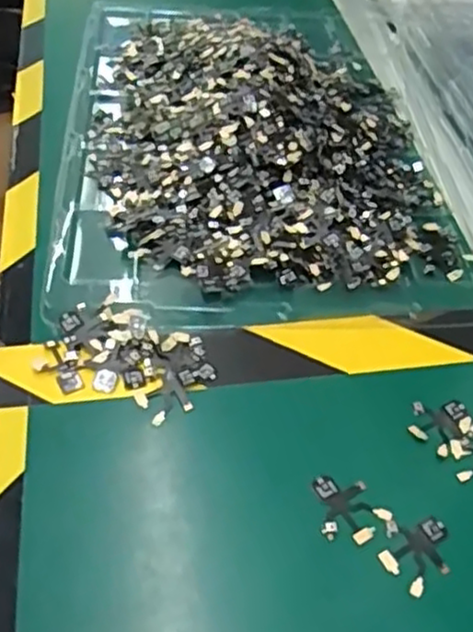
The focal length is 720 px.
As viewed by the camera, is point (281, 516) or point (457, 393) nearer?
point (281, 516)

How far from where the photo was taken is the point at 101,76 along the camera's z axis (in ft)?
1.89

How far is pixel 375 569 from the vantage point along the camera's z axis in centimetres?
32.8

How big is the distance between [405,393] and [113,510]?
0.540 ft

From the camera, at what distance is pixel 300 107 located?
51.5 cm

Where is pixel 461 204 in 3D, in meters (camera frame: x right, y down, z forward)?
(0.156, -0.077, 0.494)

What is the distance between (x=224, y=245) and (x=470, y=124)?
0.22 m

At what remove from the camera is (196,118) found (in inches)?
19.82

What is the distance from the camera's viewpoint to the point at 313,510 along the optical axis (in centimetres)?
34.3

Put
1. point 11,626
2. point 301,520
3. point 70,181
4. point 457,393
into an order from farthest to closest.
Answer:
1. point 70,181
2. point 457,393
3. point 301,520
4. point 11,626

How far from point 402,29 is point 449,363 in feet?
1.16

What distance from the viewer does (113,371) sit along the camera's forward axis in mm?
385

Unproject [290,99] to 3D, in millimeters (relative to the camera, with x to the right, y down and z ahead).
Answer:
(39, -158, 515)

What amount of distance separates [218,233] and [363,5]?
35.1 cm

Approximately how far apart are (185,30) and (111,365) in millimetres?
346

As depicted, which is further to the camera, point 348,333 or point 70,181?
point 70,181

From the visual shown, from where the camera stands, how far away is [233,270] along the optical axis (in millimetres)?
429

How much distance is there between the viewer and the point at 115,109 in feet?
1.78

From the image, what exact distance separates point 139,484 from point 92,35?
421mm

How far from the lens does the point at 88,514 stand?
1.096ft

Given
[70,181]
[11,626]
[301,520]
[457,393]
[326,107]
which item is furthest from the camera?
[326,107]

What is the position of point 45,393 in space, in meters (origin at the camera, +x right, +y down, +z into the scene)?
(-0.099, 0.040, 0.373)
